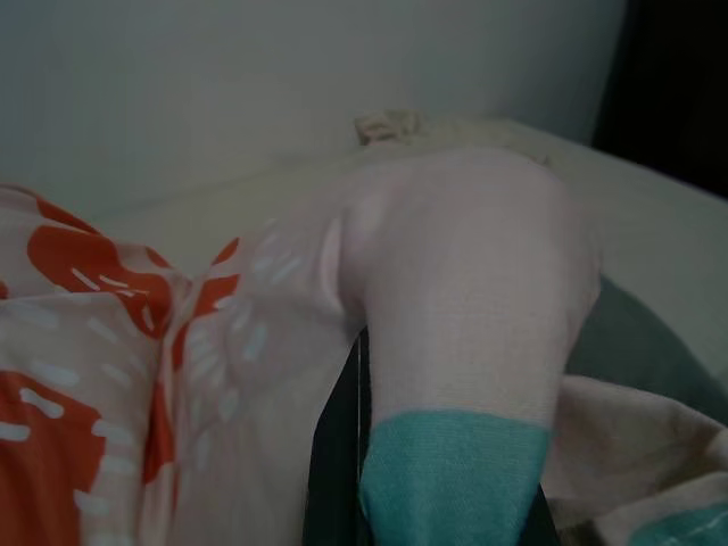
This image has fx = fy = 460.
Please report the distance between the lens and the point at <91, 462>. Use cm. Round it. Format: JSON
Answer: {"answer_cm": 17}
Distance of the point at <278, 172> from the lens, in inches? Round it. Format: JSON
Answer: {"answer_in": 40}
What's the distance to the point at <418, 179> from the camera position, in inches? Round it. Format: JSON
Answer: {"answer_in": 5}
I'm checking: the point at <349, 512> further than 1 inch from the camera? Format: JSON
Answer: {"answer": true}
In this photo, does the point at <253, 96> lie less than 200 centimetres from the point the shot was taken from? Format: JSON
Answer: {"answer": true}
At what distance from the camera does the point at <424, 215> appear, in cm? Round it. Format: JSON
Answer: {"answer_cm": 10}
